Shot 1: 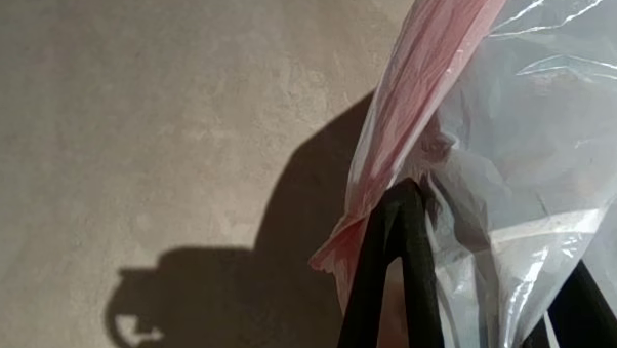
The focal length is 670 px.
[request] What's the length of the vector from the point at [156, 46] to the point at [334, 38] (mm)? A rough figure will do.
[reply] 111 mm.
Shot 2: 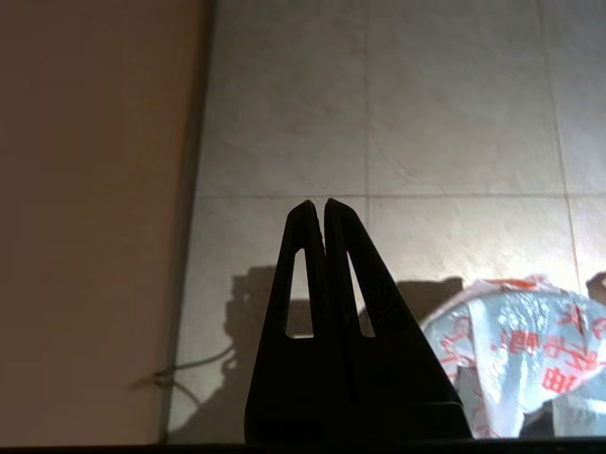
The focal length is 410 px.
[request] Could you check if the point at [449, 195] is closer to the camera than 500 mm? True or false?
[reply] False.
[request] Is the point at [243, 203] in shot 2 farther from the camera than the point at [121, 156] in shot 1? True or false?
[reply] True.
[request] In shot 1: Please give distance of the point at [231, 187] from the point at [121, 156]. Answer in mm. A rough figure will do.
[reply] 68 mm.
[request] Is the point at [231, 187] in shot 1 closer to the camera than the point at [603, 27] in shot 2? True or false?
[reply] True.
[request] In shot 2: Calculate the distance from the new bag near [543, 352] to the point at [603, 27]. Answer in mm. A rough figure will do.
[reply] 663 mm.
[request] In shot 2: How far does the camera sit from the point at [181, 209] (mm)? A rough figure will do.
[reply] 697 mm.
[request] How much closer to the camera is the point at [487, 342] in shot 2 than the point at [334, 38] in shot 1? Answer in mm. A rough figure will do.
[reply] 88 mm.
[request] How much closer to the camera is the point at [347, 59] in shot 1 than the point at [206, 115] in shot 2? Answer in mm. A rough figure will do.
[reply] 354 mm.
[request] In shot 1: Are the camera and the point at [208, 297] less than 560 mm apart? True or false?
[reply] True.
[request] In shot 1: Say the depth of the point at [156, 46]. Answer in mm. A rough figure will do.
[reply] 440 mm.
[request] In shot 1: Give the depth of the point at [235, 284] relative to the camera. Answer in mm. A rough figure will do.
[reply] 398 mm.
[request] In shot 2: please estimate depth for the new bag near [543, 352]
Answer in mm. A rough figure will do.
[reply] 348 mm.
